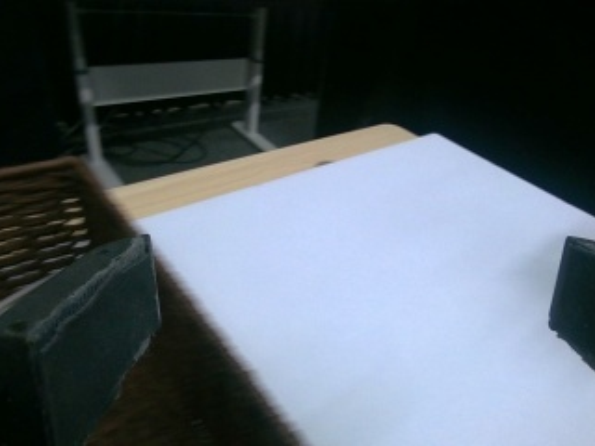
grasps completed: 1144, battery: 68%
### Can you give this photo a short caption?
Gripper above a table beside a basket

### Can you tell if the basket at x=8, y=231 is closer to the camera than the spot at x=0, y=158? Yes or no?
yes

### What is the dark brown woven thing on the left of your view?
It looks like a wicker basket.

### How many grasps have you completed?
1144 grasps

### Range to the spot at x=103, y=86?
164cm

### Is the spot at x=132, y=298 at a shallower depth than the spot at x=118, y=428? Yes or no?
yes

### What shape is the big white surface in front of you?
It looks like a flat rectangle with straight edges, seen at an angle.

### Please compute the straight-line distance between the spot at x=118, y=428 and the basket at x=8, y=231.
16cm

